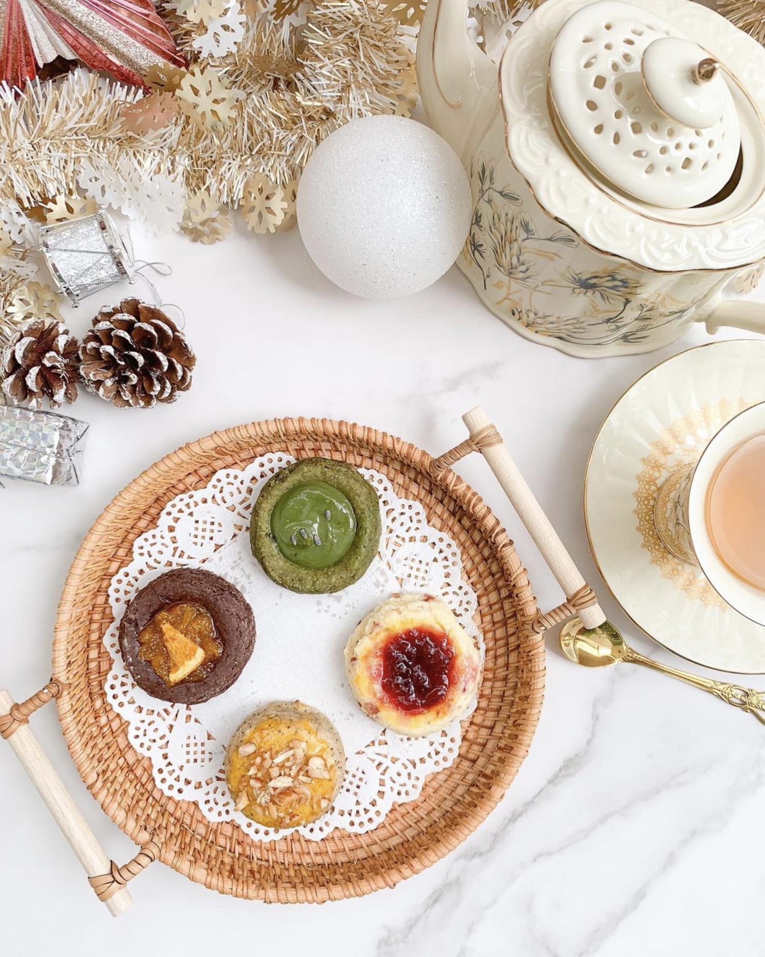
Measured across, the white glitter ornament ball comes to 70 millimeters.
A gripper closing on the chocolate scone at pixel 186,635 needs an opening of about 56 millimeters.
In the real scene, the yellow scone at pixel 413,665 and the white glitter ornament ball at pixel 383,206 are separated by 184 millimeters, point to point.
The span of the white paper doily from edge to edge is 164 millimeters.
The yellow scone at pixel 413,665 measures 57 millimeters across.
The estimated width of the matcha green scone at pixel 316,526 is 57 millimeters.
